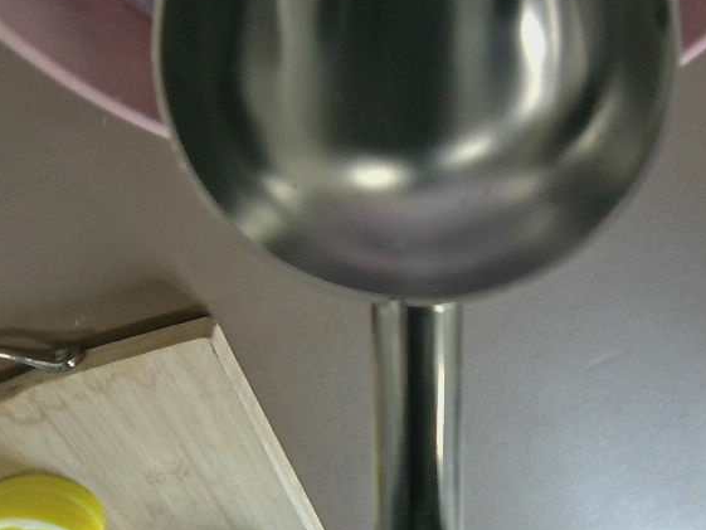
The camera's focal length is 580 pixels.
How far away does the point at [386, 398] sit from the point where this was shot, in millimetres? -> Somewhere near 105 mm.
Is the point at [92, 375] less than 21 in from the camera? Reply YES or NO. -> YES
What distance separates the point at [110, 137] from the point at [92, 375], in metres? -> It comes to 0.103 m.
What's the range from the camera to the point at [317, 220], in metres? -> Approximately 0.122 m.
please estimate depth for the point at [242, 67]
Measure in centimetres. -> 12.4 cm.
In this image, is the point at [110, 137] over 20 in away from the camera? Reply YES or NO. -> NO
